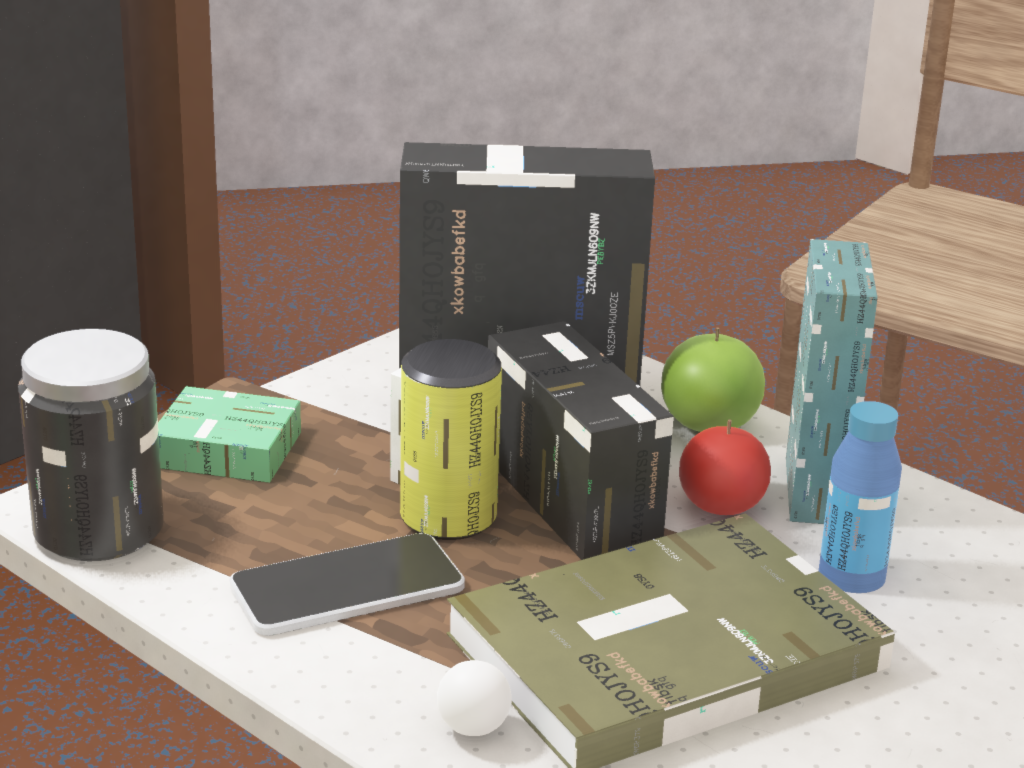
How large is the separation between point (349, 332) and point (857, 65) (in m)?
1.333

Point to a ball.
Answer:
[474,698]

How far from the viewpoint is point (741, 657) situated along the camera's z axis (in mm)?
1123

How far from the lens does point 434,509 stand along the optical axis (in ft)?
4.141

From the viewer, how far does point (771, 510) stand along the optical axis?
4.350 feet

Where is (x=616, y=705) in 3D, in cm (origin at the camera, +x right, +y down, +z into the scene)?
(5.9, 18.2, 107.8)

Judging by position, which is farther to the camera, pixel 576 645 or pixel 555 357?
pixel 555 357

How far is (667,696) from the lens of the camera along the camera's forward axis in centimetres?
108.7

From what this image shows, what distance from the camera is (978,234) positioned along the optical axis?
2.430 m

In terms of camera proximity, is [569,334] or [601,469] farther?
[569,334]

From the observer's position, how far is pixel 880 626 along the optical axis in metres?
1.156

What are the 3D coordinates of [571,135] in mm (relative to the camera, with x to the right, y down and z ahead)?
(119, -499, 3814)

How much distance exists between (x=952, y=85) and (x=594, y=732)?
10.252ft

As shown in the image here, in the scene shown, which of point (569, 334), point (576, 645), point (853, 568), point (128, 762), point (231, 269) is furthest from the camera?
point (231, 269)

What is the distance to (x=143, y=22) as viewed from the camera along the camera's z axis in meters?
2.700

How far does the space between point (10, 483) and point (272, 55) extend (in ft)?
3.990

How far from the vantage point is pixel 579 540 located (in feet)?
4.120

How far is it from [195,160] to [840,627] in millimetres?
1798

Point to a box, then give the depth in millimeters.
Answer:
[228, 434], 1339 millimeters
